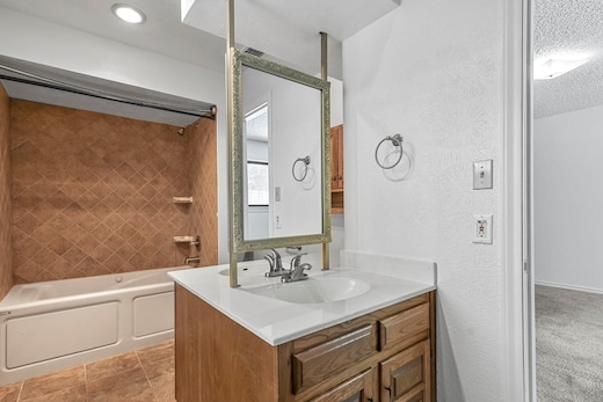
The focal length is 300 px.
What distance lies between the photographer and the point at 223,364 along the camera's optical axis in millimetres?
1099

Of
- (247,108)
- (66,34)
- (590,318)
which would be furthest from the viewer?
(590,318)

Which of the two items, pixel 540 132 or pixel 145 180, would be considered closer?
pixel 145 180

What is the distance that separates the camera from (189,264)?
11.5ft

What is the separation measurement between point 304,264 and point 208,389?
701 millimetres

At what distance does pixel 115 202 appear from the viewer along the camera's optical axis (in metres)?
3.32

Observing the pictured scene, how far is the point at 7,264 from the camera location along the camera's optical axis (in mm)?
2494

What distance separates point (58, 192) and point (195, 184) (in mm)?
1332

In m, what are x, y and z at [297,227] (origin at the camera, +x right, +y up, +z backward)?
(-0.03, -0.15, -1.71)

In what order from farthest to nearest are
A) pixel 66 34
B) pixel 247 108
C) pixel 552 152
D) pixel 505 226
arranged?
pixel 552 152
pixel 66 34
pixel 247 108
pixel 505 226

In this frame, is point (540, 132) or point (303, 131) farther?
point (540, 132)

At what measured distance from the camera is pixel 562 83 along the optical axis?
3418mm

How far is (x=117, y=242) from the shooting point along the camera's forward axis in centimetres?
331

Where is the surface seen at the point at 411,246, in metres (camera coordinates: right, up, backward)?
(0.54, -0.23, -1.51)

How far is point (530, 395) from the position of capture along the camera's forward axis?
115 cm

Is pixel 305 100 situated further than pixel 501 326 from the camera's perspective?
Yes

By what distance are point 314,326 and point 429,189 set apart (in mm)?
874

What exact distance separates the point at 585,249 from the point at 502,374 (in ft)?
13.7

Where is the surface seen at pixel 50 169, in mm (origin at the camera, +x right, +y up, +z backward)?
(-2514, 310, -2980)

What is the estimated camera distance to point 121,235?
10.9ft

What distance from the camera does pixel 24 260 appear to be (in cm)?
281

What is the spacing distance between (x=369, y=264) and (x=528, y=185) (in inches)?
31.4

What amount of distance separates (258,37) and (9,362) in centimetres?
272
